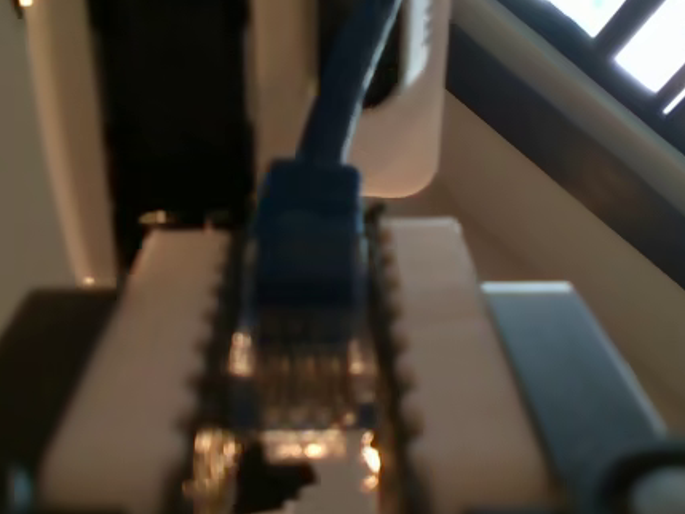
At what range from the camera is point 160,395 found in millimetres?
89

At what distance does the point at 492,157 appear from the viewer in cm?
212.4

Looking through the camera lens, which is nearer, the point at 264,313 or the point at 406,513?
the point at 406,513

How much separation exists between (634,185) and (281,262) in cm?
209.9

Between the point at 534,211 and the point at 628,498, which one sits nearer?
the point at 628,498

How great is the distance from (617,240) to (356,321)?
83.62 inches

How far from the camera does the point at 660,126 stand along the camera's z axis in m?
2.263

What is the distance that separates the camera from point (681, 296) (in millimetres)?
2143

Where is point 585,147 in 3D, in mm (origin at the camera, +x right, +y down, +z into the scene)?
(520, -235, 2105)

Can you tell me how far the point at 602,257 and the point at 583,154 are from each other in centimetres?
23.0

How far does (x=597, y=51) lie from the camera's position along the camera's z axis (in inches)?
87.90

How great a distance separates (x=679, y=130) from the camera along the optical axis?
2.269 m

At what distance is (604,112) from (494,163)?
260mm

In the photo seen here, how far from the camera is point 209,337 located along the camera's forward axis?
98mm

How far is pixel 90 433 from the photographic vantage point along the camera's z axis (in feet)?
0.273

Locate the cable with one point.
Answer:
[360,43]

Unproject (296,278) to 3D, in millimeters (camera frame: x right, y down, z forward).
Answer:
(-5, 3, 113)

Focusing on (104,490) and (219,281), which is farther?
(219,281)
